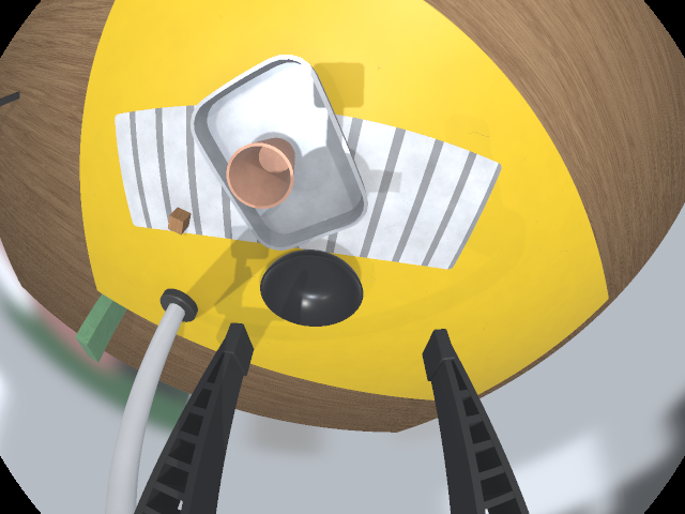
depth reading for the point at 431,212 = 33.7 cm.
range the bowl at 311,288 to the cup at 262,172 = 21.6 cm.
closest between the block at 179,221 and the point at 472,101 = The point at 472,101.
